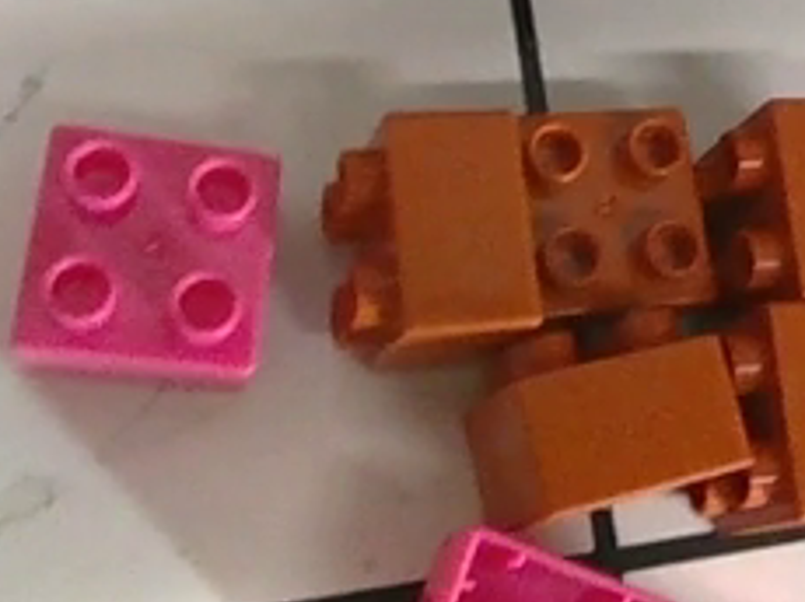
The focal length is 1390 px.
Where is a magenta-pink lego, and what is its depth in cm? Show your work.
Location: (155, 229)
Edge pixels: (29, 241), (268, 278)
Apparent size = sqrt((268 - 29)^2 + (278 - 241)^2) = 242 px
True size ≈ 3.1 cm
Depth = focal length * true size / apparent size = 1390 * 3.1 / 242 = 17.8 cm
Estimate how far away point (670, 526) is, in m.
0.219
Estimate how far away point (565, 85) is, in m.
0.238
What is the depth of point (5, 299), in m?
0.198
